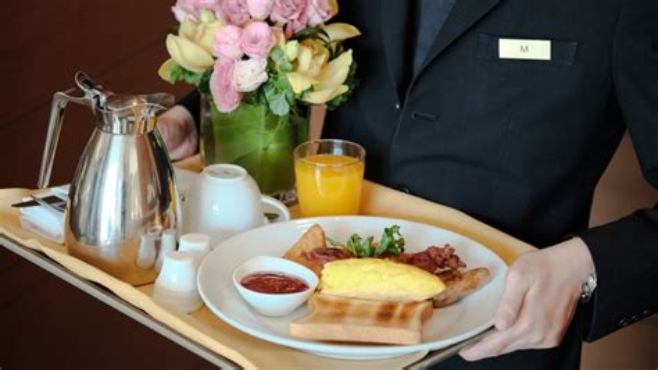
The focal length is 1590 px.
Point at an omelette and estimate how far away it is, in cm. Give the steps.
Position in the image: (379, 280)
Opposite edges: (321, 277), (444, 285)
Apparent size = √((444 − 321)² + (285 − 277)²) = 123 px
Physical size ≈ 11.4 cm
Distance from the camera = focal length × physical size ÷ apparent size = 1590 × 11.4 ÷ 123 = 147.4 cm
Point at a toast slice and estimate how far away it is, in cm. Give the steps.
Position in the image: (363, 320)
Opposite edges: (290, 323), (431, 316)
Apparent size = √((431 − 290)² + (323 − 316)²) = 141 px
Physical size ≈ 12.6 cm
Distance from the camera = focal length × physical size ÷ apparent size = 1590 × 12.6 ÷ 141 = 142.1 cm
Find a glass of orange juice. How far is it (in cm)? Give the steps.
Position in the image: (329, 177)
Opposite edges: (326, 214), (331, 139)
Apparent size = √((331 − 326)² + (214 − 139)²) = 75 px
Physical size ≈ 8.0 cm
Distance from the camera = focal length × physical size ÷ apparent size = 1590 × 8.0 ÷ 75 = 169.6 cm
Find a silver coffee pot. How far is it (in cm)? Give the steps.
Position in the image: (117, 181)
Opposite edges: (86, 75), (128, 281)
Apparent size = √((128 − 86)² + (281 − 75)²) = 210 px
Physical size ≈ 20.2 cm
Distance from the camera = focal length × physical size ÷ apparent size = 1590 × 20.2 ÷ 210 = 152.9 cm
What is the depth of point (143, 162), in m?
1.536
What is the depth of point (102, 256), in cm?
153.2
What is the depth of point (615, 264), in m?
1.573
